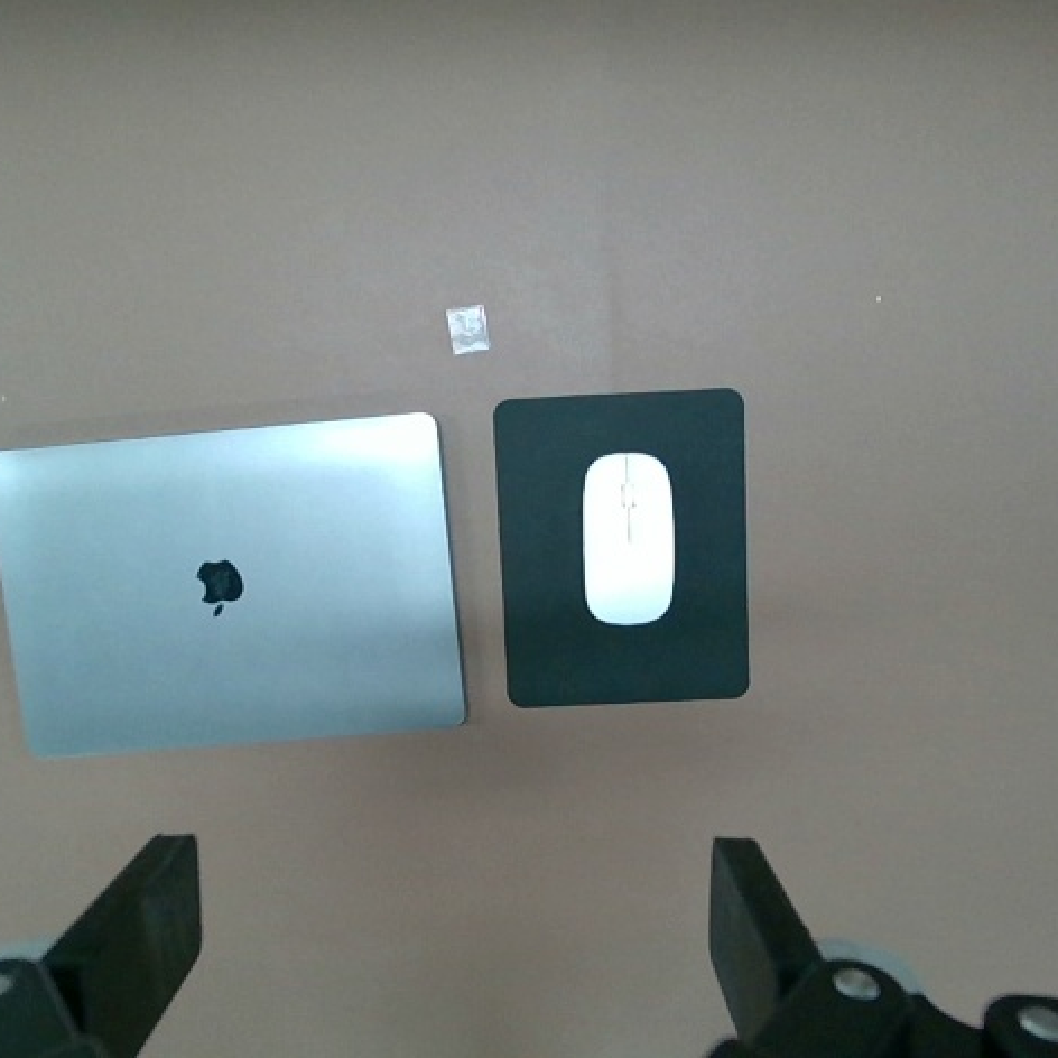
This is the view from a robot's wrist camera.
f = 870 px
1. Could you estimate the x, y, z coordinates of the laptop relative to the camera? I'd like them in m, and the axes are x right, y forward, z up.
(-0.191, 0.575, -0.037)
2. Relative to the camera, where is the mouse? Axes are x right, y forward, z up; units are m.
(0.075, 0.570, 0.029)
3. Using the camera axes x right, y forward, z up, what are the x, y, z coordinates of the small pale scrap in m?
(-0.028, 0.562, 0.136)
